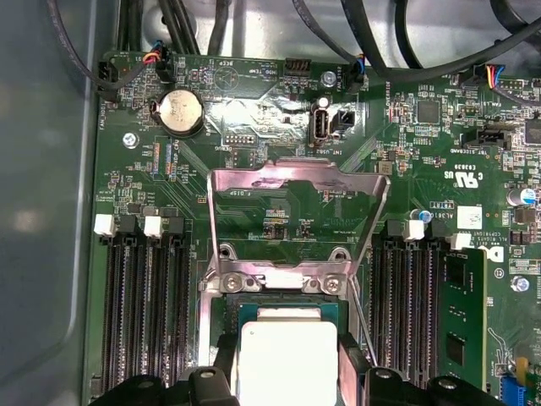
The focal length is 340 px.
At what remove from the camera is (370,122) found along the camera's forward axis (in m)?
0.17

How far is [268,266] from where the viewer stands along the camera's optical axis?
15.6 centimetres

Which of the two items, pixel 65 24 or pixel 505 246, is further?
pixel 505 246

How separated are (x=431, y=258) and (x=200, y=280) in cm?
11.0

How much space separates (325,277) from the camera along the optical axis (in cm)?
15.6

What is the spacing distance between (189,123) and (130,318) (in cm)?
9.4

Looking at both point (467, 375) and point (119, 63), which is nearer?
point (467, 375)

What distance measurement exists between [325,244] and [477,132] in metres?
0.09

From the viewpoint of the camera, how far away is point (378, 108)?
6.61 inches

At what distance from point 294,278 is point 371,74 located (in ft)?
0.36

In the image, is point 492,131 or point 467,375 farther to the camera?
point 492,131

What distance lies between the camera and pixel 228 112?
0.16 m

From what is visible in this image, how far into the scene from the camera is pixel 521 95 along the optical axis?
0.17 meters

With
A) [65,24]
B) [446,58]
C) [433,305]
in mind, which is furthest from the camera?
[446,58]

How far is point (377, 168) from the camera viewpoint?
0.544 feet

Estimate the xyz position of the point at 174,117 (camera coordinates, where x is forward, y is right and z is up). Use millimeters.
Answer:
(156, -44, 41)

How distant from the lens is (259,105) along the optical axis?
16.4cm

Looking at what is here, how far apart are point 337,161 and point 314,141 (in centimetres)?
1.6

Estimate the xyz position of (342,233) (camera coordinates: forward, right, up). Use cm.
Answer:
(16.4, 3.6, -1.3)

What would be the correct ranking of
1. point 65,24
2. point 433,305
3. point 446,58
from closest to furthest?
point 65,24 < point 433,305 < point 446,58

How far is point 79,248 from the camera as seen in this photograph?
0.15 m

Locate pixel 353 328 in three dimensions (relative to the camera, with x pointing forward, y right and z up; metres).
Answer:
(0.161, 0.041, -0.059)

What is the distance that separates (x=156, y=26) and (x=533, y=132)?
20.6 cm
